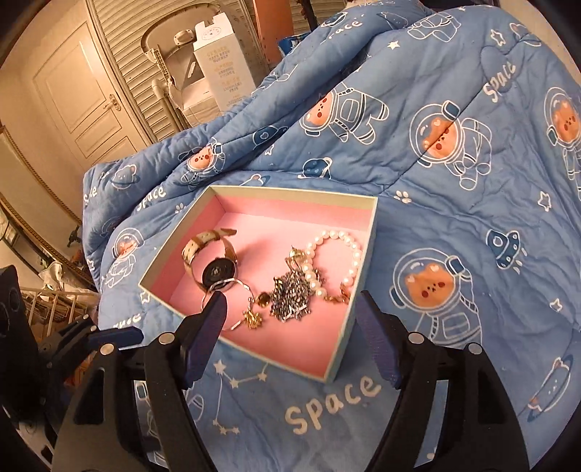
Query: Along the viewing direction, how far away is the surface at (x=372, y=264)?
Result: approximately 19.2 cm
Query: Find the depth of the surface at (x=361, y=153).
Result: approximately 23.9 cm
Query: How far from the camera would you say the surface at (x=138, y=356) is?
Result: approximately 6.3 cm
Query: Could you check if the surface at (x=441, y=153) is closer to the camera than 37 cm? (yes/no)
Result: yes
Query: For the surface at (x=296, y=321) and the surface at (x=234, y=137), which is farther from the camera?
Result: the surface at (x=234, y=137)
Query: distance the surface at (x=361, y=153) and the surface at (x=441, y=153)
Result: approximately 9.6 cm
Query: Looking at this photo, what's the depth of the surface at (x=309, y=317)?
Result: approximately 17.9 cm
